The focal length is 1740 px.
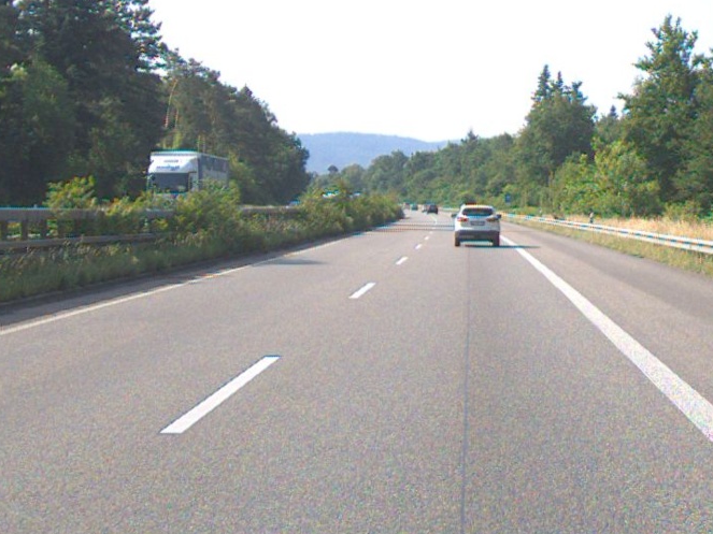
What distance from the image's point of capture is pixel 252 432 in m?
11.8

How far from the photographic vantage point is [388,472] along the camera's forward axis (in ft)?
32.8

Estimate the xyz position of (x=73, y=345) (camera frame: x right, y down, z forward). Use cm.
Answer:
(-298, 79, 1881)

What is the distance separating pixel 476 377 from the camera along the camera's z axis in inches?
603

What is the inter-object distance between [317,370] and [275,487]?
21.6ft

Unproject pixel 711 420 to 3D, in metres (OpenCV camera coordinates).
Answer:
(2.54, 1.05, 12.28)

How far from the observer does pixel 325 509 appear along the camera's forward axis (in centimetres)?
879

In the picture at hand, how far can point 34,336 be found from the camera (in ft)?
65.3

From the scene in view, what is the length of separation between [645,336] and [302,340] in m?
3.93

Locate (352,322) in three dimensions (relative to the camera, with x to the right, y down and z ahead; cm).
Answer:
(-4, 68, 2253)

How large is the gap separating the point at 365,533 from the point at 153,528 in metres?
0.99

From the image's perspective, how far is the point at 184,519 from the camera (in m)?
8.58

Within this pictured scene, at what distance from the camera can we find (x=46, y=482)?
970cm

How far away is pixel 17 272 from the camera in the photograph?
86.1ft

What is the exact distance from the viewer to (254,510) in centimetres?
860
